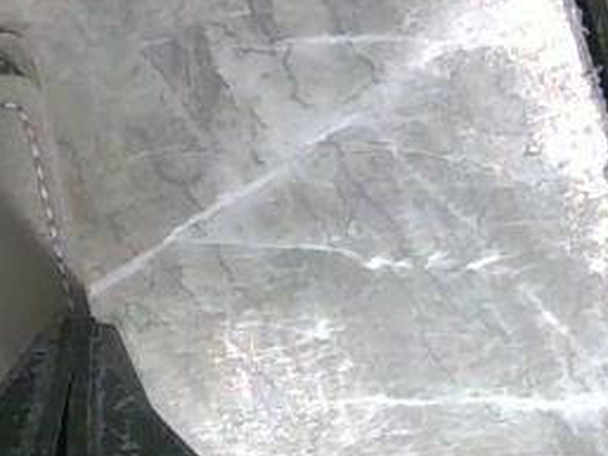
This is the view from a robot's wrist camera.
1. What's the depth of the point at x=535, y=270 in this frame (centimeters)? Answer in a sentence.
That's 16.9 centimeters.
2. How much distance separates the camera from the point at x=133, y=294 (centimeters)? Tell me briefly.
Roughly 16.0 centimeters from the viewpoint.
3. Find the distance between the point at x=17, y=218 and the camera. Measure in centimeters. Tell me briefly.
13.8 centimeters or so.
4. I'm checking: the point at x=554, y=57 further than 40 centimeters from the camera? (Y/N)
N
